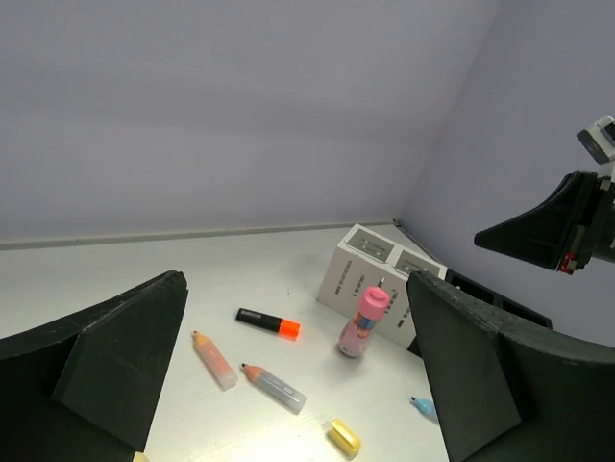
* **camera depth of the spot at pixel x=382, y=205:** 107 centimetres.
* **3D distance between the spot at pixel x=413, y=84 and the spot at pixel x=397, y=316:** 54 centimetres.
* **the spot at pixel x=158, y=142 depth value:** 65 centimetres.
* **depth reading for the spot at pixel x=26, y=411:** 7 centimetres.
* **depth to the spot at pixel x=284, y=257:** 79 centimetres.
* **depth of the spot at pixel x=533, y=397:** 7 centimetres.
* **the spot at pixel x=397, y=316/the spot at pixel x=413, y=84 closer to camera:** The spot at pixel x=397, y=316.
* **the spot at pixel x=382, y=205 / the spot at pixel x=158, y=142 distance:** 63 centimetres.
